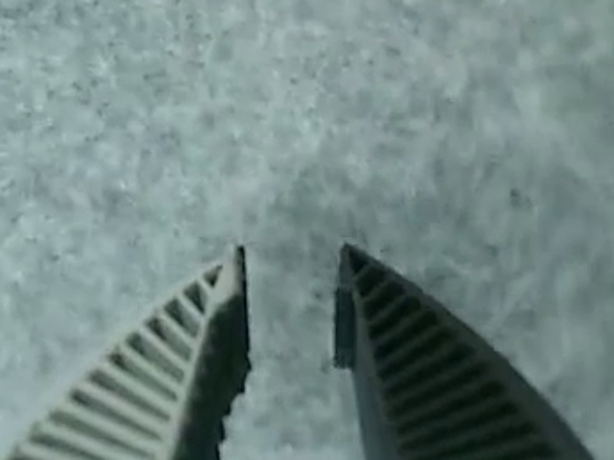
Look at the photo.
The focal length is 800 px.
depth separation point (x=25, y=443) to point (x=184, y=115) (millimetres)	46
point-to-point distance point (x=202, y=211)–point (x=389, y=459) (millimetres)	61
point (x=389, y=459) z distance from camera (millimetres)	91
point (x=202, y=211) distance from viewpoint (millimetres)	138
point (x=313, y=300) range from camera (millimetres)	138
point (x=552, y=82) observed depth (millimetres)	134
dist point (x=25, y=443) to point (x=140, y=32) (millimetres)	72
point (x=313, y=300)–point (x=184, y=115) distance (millimetres)	38
